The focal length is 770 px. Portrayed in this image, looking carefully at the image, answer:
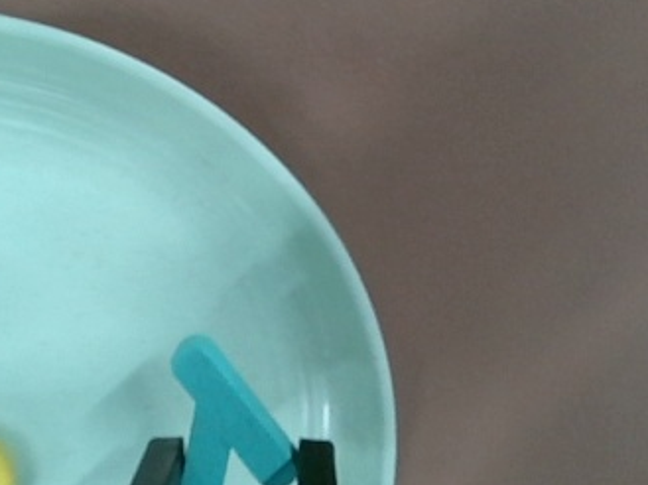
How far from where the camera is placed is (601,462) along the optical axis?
0.764 ft

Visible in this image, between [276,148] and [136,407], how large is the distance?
70mm

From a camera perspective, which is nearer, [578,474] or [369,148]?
[369,148]

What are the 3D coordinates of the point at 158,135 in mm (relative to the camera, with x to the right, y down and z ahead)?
(-35, -23, 158)

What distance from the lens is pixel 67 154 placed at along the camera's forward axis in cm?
16.1

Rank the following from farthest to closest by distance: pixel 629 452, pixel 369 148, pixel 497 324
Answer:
pixel 629 452 → pixel 497 324 → pixel 369 148

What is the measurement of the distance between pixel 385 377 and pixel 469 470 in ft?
0.201

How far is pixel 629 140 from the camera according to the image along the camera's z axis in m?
0.215

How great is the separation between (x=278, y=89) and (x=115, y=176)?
0.147 ft

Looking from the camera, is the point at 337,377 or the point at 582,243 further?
the point at 582,243

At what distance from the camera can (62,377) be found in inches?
6.88

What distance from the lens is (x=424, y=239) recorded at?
0.201 meters

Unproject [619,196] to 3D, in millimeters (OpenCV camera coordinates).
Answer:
(83, -13, 217)

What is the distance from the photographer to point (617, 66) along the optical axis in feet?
0.687

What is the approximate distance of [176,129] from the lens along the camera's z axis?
15.6 centimetres

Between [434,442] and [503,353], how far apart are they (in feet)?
0.102

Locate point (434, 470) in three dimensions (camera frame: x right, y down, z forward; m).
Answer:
(0.030, 0.063, 0.215)

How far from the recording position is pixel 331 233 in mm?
166

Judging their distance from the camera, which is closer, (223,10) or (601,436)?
(223,10)

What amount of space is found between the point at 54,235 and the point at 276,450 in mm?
69

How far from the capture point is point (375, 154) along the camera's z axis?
19.3cm

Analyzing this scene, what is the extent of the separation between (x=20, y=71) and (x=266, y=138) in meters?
0.060

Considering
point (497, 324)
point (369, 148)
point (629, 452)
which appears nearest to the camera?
point (369, 148)
